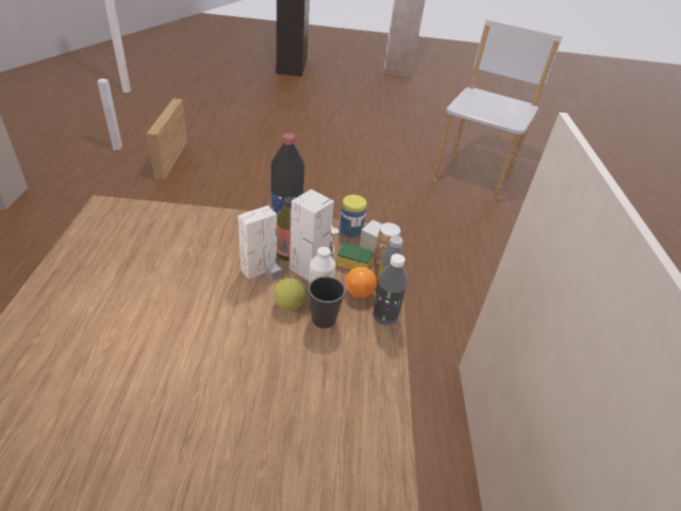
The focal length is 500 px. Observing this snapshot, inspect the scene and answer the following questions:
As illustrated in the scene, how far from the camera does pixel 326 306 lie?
1.111 metres

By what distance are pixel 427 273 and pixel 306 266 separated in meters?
1.214

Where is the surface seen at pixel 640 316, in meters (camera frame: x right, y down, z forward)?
(0.525, 0.107, 0.869)

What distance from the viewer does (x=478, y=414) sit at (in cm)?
167.4

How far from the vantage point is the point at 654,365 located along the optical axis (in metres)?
0.818

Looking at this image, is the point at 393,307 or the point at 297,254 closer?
the point at 393,307

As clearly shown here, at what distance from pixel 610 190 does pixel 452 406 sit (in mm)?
1078

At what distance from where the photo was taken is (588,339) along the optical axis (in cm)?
102.8

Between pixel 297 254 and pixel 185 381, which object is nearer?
pixel 185 381

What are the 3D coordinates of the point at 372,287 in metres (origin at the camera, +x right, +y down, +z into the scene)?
(0.081, 0.081, 1.234)

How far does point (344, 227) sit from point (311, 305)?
0.358 metres

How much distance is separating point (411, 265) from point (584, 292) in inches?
53.37

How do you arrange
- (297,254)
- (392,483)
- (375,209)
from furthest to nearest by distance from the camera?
(375,209) > (297,254) > (392,483)

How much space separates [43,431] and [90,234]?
59.5 cm

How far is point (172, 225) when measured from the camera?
1.422 metres

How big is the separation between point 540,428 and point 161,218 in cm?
116.0

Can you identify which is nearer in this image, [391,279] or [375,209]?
[391,279]

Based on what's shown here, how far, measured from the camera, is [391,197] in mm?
2847

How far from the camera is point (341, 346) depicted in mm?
1140

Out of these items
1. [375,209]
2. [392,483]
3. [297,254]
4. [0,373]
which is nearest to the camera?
[392,483]

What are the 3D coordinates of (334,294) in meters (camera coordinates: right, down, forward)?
(-0.014, 0.093, 1.182)

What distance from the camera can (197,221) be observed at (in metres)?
1.443

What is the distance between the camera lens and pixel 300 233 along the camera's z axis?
4.007 ft
